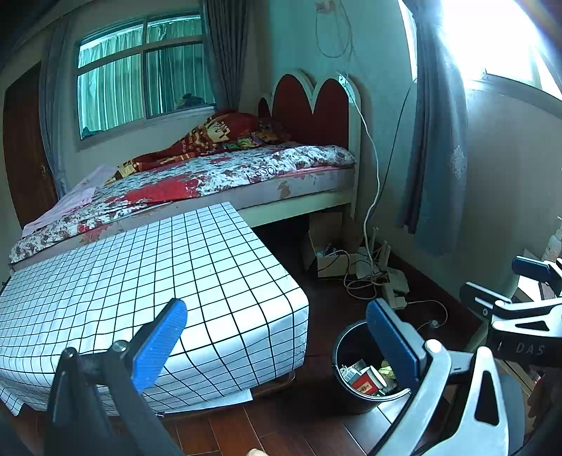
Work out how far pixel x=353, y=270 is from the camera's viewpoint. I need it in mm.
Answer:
979 mm.
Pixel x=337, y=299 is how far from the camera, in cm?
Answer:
88.4 cm.
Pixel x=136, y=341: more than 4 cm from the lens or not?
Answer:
Yes.
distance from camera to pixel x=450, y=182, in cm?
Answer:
47.9 cm.
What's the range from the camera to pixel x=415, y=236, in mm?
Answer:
674 mm.
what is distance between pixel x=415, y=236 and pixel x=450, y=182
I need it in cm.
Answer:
25.6 cm.
